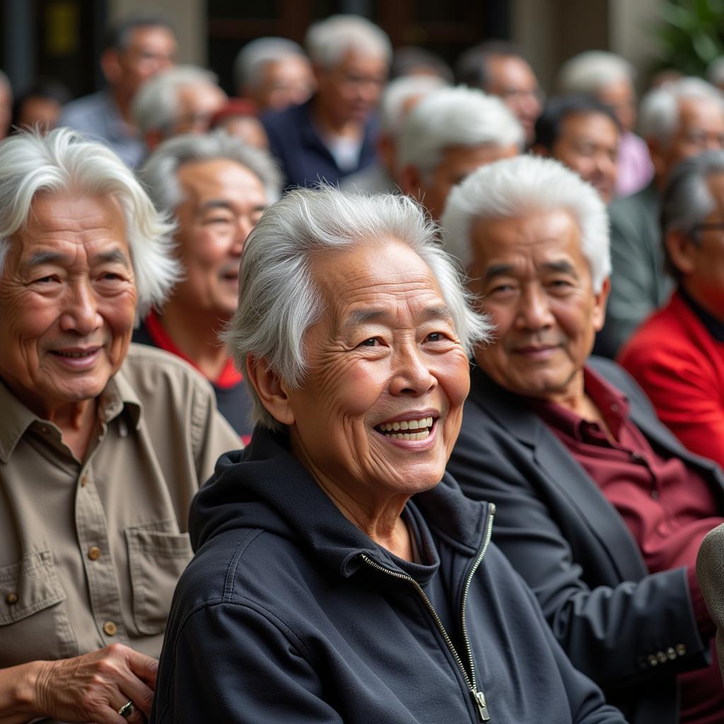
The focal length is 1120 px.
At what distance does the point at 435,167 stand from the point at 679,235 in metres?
0.93

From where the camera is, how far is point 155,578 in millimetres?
2277

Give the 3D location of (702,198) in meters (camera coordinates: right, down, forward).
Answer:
(1.01, -0.48, 3.31)

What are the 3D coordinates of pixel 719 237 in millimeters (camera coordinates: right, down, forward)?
(1045, -365, 3281)

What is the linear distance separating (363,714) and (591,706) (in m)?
0.61

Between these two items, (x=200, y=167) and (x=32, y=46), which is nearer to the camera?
(x=200, y=167)

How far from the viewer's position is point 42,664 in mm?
2035

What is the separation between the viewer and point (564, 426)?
2643 millimetres

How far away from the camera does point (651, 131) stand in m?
5.55

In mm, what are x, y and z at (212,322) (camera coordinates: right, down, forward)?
(-442, -118, 3318)

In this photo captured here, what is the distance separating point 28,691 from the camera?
2.01 metres

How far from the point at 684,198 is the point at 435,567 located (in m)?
1.88

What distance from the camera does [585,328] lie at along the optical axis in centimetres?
267

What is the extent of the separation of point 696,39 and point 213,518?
8.04 m

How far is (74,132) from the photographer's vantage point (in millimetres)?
2434

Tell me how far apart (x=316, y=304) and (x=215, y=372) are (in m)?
1.41

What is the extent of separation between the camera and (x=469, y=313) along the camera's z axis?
7.09ft

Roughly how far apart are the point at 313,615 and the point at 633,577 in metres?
1.01

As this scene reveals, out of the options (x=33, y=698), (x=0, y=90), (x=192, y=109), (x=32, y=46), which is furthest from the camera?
(x=32, y=46)

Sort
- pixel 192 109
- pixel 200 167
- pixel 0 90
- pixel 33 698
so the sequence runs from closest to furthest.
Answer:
pixel 33 698 → pixel 200 167 → pixel 192 109 → pixel 0 90

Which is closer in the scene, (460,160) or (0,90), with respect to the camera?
(460,160)

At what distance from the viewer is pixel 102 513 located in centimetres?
224

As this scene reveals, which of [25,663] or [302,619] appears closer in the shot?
[302,619]
